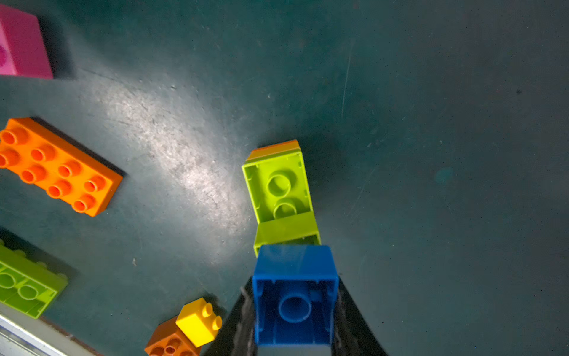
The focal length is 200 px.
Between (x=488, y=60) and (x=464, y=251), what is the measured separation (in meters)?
0.147

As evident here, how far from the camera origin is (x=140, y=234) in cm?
16.0

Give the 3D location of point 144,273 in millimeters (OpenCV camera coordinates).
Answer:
(-125, 80, 170)

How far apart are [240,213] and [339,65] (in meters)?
0.123

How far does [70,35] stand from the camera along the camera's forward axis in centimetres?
12.1

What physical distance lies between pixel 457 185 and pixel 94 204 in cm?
27.4

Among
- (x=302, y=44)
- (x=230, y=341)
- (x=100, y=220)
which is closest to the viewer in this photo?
(x=230, y=341)

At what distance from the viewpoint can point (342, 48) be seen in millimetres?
131

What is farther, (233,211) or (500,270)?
(500,270)

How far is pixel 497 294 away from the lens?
0.648 feet

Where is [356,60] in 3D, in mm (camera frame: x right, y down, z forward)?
(44, -70, 134)

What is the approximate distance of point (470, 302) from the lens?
19.8 centimetres

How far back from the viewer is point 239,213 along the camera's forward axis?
159 millimetres

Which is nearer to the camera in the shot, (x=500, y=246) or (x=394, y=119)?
(x=394, y=119)

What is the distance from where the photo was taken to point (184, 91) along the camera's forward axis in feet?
0.437

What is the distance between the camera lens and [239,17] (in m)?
0.124

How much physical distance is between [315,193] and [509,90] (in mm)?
157
